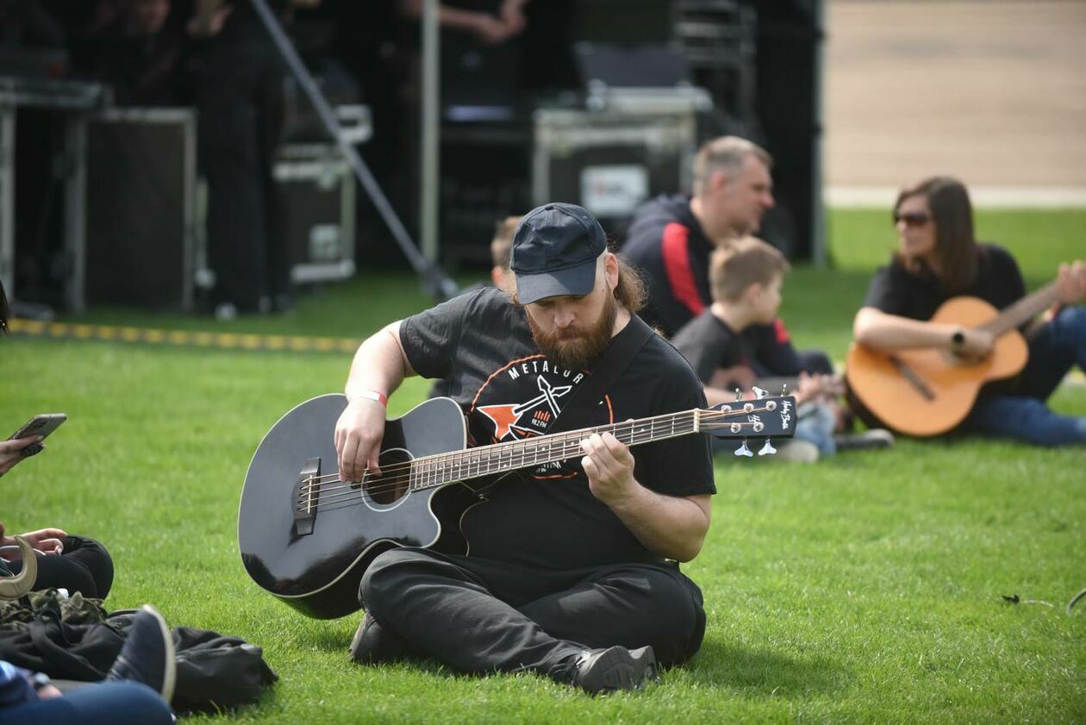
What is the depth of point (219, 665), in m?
8.00
